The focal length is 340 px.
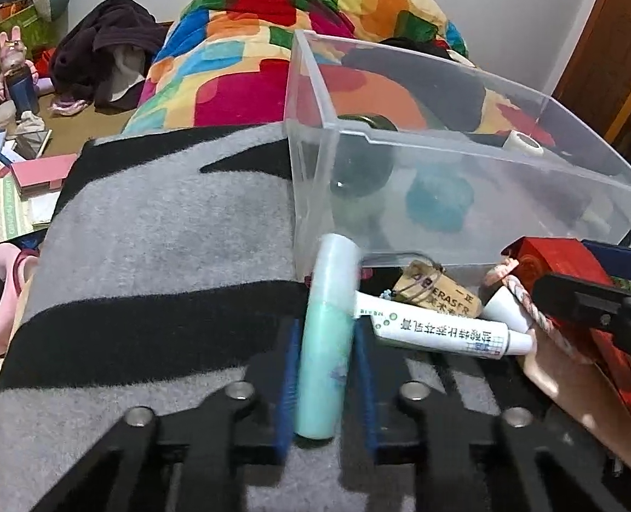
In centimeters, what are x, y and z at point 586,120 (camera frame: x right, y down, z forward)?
(178.8, -88.4, 154.9)

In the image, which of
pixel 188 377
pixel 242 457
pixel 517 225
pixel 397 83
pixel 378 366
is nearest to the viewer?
pixel 242 457

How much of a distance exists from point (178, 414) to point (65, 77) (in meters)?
0.901

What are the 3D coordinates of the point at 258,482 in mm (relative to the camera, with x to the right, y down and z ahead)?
(-19, 75, 92)

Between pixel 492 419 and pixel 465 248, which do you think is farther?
pixel 465 248

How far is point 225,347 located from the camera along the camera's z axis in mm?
123

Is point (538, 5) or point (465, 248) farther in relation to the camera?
point (538, 5)

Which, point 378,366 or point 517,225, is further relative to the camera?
point 517,225

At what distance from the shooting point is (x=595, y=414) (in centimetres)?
10.1

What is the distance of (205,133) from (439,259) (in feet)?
0.603

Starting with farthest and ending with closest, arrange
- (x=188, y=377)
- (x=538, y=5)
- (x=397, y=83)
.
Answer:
(x=538, y=5) → (x=397, y=83) → (x=188, y=377)

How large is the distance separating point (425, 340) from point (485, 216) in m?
0.065

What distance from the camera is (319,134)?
4.05 inches

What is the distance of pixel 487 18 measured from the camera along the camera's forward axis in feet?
4.709

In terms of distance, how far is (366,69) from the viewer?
0.736ft

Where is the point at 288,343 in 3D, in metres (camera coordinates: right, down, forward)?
(-0.008, 0.027, 0.103)

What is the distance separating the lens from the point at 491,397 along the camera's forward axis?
0.121 metres

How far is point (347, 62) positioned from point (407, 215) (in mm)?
154

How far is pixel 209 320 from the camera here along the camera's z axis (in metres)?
0.128

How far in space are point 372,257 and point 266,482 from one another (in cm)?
10.6

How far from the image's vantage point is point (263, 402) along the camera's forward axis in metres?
0.078

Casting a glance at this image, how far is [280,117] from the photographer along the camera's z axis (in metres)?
0.373

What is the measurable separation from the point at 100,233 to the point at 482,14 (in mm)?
2183
